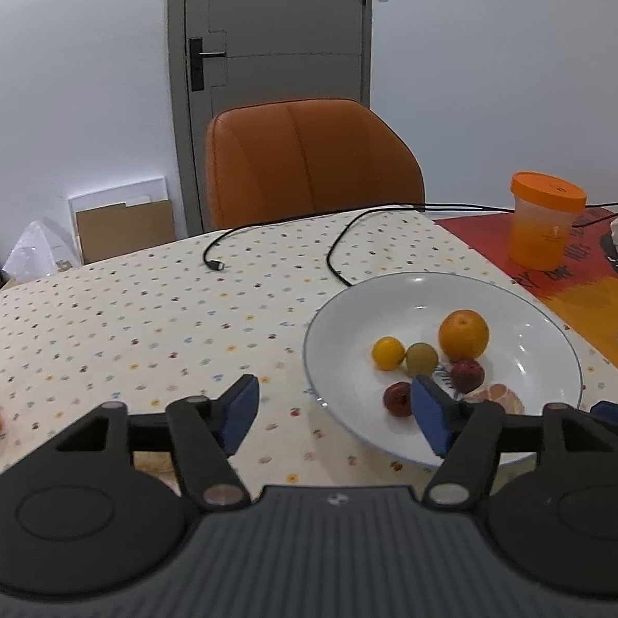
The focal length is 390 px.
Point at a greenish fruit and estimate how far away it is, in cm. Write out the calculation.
Position in the image: (422, 359)
Edge pixels: (405, 360), (438, 356)
Apparent size = √((438 - 405)² + (360 - 356)²) = 33 px
Real size ≈ 2.5 cm
Distance from the camera = focal length × real size / apparent size = 390 × 2.5 / 33 = 29.5 cm
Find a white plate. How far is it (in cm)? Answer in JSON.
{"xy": [538, 339], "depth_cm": 28.9}
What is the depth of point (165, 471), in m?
0.210
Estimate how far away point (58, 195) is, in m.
1.322
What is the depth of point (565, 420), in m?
0.081
